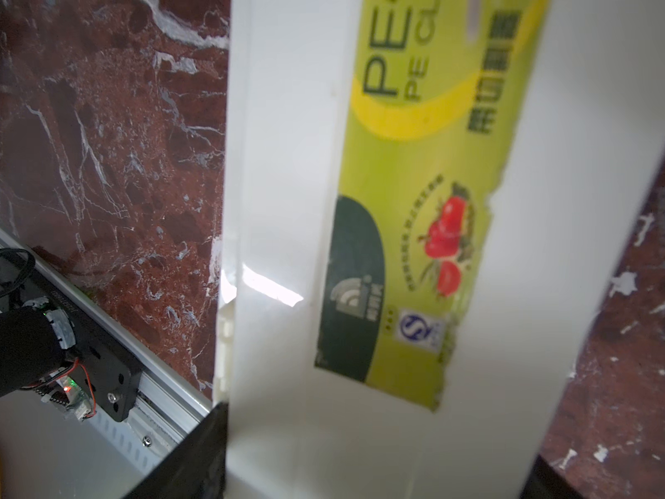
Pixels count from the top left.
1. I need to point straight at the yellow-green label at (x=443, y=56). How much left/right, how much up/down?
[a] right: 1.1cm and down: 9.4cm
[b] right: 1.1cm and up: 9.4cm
[b]
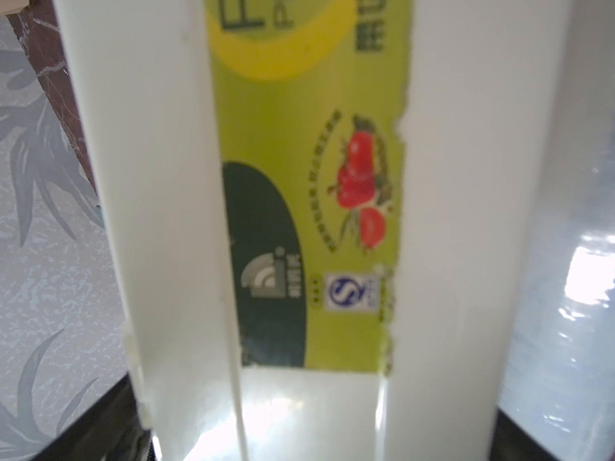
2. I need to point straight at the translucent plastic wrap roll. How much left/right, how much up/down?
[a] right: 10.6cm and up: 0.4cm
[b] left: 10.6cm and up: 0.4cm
[a]
